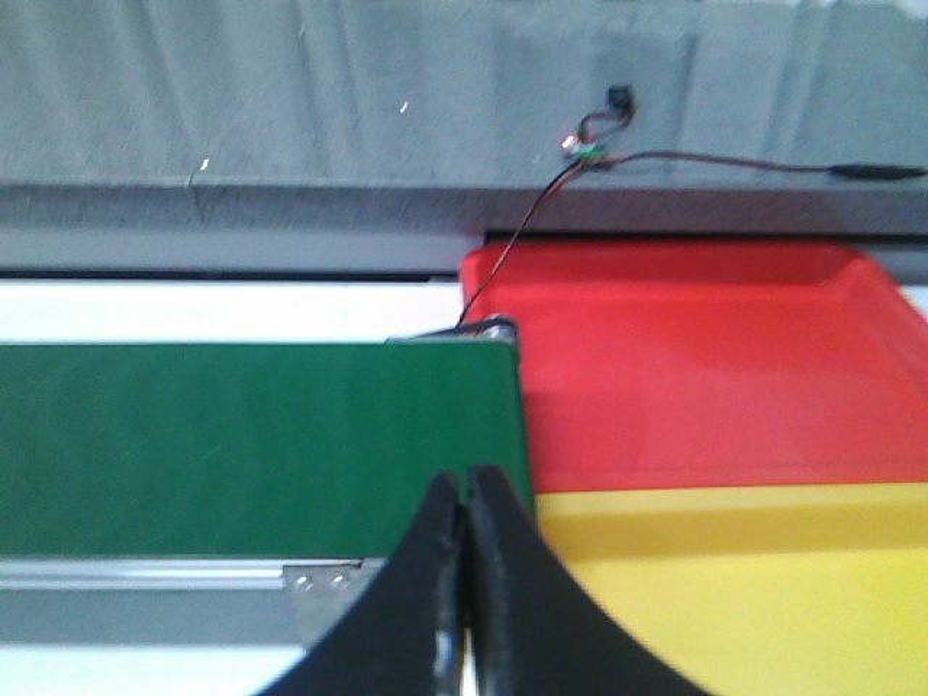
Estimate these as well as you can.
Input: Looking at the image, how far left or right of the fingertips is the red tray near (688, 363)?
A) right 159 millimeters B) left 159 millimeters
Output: A)
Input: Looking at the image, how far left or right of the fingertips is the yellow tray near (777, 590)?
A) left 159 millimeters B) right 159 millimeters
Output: B)
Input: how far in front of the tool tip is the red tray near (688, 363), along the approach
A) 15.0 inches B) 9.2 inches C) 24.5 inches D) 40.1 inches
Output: A)
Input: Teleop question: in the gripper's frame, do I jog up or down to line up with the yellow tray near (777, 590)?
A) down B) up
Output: A)
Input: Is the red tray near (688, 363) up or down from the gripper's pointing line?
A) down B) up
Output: A)
